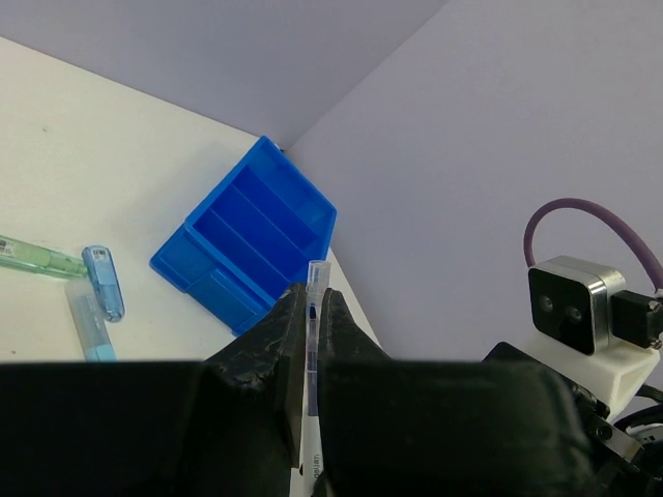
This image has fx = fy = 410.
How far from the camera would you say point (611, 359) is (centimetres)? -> 19.7
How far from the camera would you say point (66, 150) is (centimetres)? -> 48.1
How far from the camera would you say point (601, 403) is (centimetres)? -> 18.5
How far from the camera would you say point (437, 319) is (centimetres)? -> 79.5
